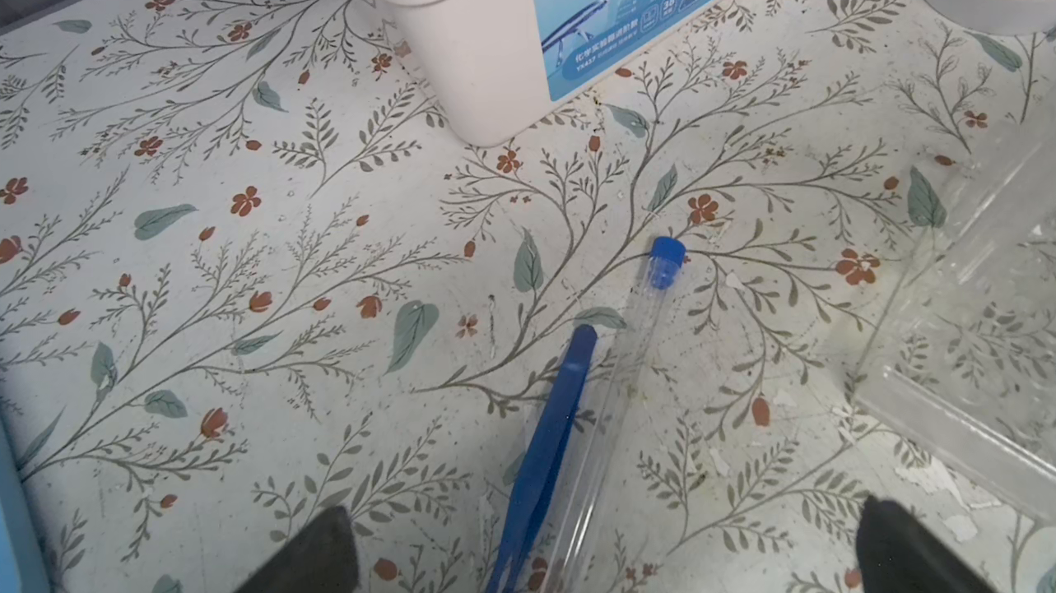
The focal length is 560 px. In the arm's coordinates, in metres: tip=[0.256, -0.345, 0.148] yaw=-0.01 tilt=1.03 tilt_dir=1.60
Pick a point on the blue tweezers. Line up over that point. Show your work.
Blue tweezers: pixel (543, 459)
Where the gripper would land: (624, 568)
Error right in the picture ~ -0.029 m
Error up in the picture ~ 0.033 m
Picture right, in the arm's axes = (cos(yaw), sin(yaw)) = (cos(-0.01), sin(-0.01)) = (1.000, -0.010)
Picture up, in the arm's axes = (-sin(yaw), cos(yaw)) = (0.010, 1.000)
Move = error right * picture right + error up * picture up = -0.029 * (1.000, -0.010) + 0.033 * (0.010, 1.000) = (-0.029, 0.033) m
Goal = tip + move = (0.256, -0.345) + (-0.029, 0.033) = (0.227, -0.312) m
Distance to move = sqrt((-0.029)**2 + 0.033**2) = 0.044 m
Already lined up (within 0.02 m)? 0.044 >= 0.02, so no
